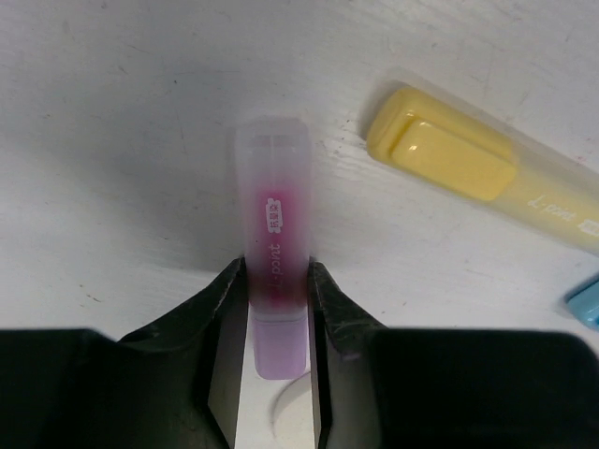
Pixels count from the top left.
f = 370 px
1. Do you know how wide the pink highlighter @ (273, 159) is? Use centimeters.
2.2 cm
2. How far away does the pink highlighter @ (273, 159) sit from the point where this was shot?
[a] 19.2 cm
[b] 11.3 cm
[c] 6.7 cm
b
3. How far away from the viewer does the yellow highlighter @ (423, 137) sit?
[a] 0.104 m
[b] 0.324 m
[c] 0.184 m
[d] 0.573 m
a
